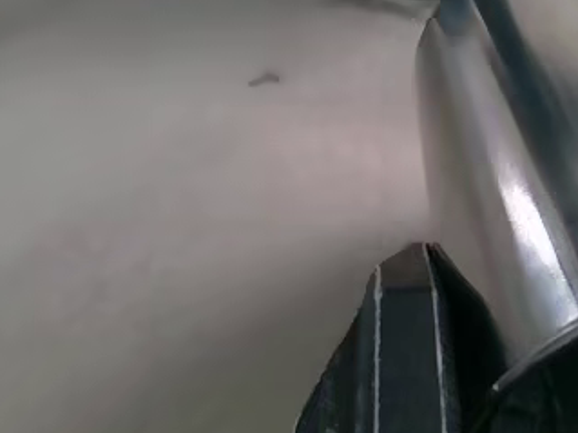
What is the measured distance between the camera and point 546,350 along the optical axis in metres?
0.061

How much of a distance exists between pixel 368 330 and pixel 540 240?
19 millimetres

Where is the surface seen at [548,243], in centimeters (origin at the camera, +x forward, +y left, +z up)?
(6.6, -2.5, -0.3)

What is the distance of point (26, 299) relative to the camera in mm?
137

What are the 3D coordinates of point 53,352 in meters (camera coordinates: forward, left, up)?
(0.128, 0.040, -0.023)

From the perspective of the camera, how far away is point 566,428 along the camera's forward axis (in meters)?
0.060

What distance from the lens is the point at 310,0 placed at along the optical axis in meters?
0.194

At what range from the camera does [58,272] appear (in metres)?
0.140

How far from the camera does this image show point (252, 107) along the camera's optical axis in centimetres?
16.4

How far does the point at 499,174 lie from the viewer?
0.254 feet

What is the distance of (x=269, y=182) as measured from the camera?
0.484 feet

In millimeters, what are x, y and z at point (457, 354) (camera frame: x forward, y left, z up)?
(71, -17, -14)

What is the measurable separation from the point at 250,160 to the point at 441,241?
2.93 inches

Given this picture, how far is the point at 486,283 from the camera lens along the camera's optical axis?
71 mm
